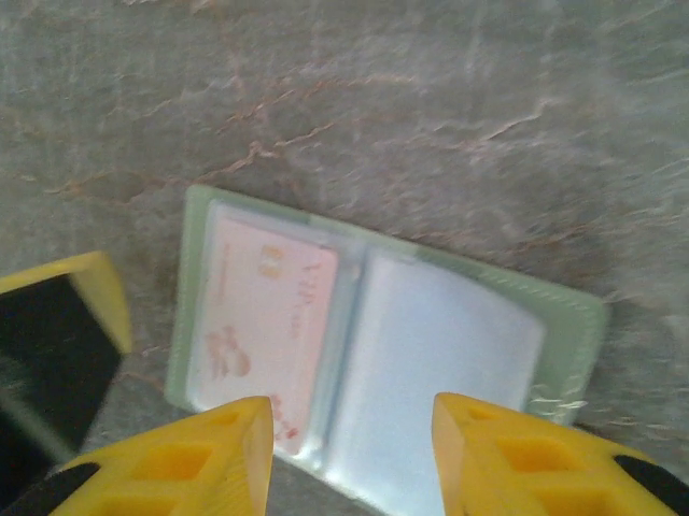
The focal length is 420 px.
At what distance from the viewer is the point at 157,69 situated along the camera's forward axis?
0.19m

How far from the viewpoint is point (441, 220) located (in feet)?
0.46

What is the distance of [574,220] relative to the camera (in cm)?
12.3

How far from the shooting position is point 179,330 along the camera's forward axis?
19.8cm

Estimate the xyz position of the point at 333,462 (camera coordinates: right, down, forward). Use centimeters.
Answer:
(-0.6, 8.0, 16.0)

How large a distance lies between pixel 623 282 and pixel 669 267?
0.45 inches

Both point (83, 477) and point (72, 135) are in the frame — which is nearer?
point (83, 477)

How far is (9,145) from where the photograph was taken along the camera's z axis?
24.9 cm

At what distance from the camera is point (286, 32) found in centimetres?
15.8

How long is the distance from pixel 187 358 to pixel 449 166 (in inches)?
5.72

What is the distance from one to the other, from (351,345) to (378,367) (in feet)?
0.04

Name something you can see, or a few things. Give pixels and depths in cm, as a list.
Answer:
- open card holder [377, 344]: 14.5 cm

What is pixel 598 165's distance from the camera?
0.12m

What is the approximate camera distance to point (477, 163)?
0.13 metres

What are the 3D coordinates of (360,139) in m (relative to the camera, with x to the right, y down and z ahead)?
(0.004, -0.041, 0.150)

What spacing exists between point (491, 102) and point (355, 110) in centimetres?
4.6

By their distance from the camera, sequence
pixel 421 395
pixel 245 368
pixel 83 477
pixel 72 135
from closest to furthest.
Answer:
pixel 83 477, pixel 421 395, pixel 245 368, pixel 72 135

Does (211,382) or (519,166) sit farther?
(211,382)
